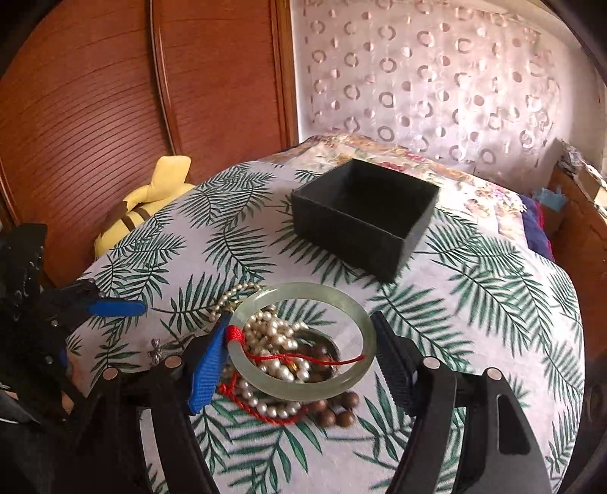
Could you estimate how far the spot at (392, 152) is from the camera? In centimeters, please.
~120.3cm
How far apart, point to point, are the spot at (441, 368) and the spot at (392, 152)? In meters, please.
~1.391m
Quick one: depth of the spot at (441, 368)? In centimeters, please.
~6.7cm
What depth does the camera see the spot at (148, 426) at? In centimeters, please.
~12.1cm
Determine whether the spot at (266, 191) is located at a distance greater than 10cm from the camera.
yes
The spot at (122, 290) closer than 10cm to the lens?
no
